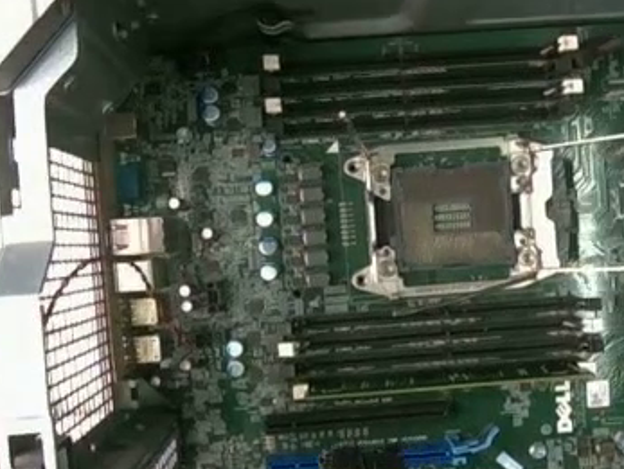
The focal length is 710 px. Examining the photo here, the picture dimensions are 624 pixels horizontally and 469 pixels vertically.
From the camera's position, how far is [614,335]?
350mm

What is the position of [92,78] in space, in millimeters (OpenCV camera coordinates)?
(-78, -55, 255)

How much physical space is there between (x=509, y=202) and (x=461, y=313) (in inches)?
2.37

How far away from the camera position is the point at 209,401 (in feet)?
1.15

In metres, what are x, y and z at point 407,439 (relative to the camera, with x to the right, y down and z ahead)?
(0.048, 0.103, 0.350)

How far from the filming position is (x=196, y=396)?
352 mm

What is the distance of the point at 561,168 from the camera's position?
1.144 ft

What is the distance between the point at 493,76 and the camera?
1.147 ft

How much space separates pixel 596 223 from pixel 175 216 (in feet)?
0.69

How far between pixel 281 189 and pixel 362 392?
10.7 centimetres

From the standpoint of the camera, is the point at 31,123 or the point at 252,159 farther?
the point at 252,159

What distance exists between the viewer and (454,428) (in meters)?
0.35

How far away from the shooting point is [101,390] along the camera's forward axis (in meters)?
0.30

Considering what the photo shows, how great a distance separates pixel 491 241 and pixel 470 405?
8.3 cm

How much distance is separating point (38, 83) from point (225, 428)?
0.20 meters

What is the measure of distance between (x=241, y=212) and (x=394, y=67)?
0.10 meters

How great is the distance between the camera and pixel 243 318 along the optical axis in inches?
13.86

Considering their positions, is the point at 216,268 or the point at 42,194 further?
the point at 216,268

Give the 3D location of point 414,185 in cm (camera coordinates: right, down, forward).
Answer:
(5.1, -2.4, 35.0)

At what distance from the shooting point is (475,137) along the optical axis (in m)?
0.35

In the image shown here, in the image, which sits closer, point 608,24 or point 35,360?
point 35,360
